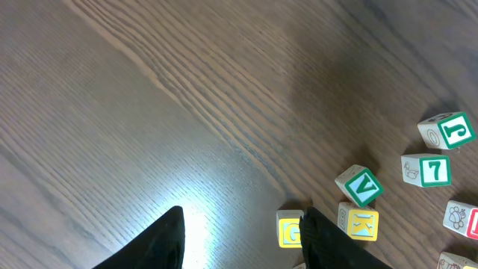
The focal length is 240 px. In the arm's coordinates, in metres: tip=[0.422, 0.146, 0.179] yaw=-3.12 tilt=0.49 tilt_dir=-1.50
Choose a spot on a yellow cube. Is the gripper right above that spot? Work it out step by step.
Yellow cube: pixel (357, 221)
Spot straight below the gripper: (243, 169)
Gap right in the image ≈ 0.116 m
Gap up in the image ≈ -0.049 m
Image right, in the arm's axes = (cos(yaw), sin(yaw)) = (cos(-3.12), sin(-3.12)) = (-1.000, -0.022)
Image up, in the arm's axes = (-sin(yaw), cos(yaw)) = (0.022, -1.000)
Move = gap right · image right + gap up · image up = 0.116 · (-1.000, -0.022) + (-0.049) · (0.022, -1.000) = (-0.117, 0.046) m
Target = tip + move = (0.422, 0.146) + (-0.117, 0.046) = (0.305, 0.192) m
Length of the move = √((-0.117)² + 0.046²) = 0.126 m
Lined up (within 0.02 m)? 0.126 ≥ 0.02, so no
